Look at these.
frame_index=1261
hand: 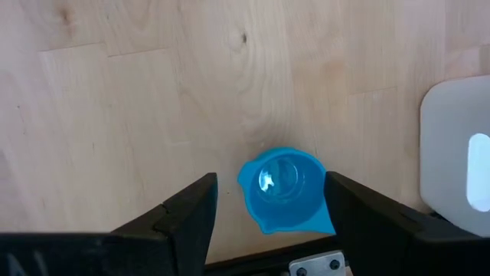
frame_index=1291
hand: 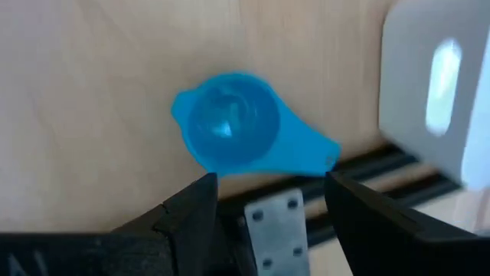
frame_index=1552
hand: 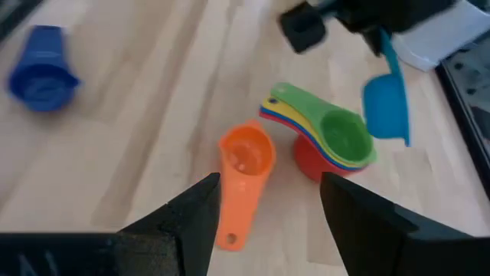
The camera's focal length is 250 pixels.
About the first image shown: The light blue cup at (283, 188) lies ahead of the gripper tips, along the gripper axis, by 9.4 cm.
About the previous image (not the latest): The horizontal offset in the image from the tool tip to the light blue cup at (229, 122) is 2.4 cm left.
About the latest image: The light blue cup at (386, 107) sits 21.5 cm from the camera.
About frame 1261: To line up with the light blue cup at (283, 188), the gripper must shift right.
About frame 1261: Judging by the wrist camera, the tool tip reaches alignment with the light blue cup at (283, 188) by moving down.
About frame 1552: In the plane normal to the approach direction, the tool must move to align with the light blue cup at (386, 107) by 11.2 cm right and 0.7 cm up.
